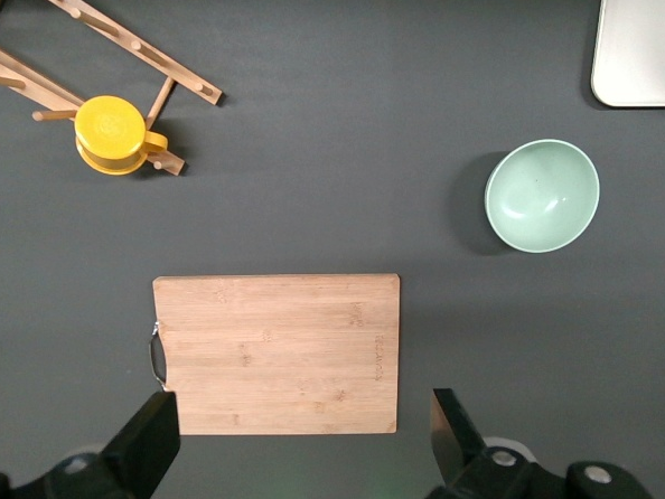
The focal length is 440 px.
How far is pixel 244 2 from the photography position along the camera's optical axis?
0.52 metres

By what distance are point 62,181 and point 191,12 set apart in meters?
0.27

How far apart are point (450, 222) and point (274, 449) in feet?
1.39

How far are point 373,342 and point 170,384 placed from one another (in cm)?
29.5

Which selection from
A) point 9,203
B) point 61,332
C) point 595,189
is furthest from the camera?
point 61,332

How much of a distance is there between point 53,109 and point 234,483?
575mm

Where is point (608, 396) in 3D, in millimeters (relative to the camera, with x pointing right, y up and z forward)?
(404, -216, 626)

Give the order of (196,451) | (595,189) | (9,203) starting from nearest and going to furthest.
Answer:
1. (595,189)
2. (9,203)
3. (196,451)

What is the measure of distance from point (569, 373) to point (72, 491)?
2.202ft

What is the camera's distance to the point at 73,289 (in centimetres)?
59.6

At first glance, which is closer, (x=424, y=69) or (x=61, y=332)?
(x=424, y=69)

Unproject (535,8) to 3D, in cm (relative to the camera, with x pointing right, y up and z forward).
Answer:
(24.3, 28.9, 51.7)

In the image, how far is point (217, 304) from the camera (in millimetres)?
586

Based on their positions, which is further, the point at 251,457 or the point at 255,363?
the point at 251,457

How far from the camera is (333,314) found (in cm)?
58.7

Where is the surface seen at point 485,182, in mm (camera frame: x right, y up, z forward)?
(198, 86, 562)

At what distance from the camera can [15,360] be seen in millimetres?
620

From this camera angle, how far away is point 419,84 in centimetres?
53.6

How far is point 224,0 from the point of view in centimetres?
51.7

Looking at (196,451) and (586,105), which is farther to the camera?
(196,451)

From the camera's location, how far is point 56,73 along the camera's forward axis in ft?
1.76

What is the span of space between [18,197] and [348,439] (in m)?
0.57

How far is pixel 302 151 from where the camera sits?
0.56 metres
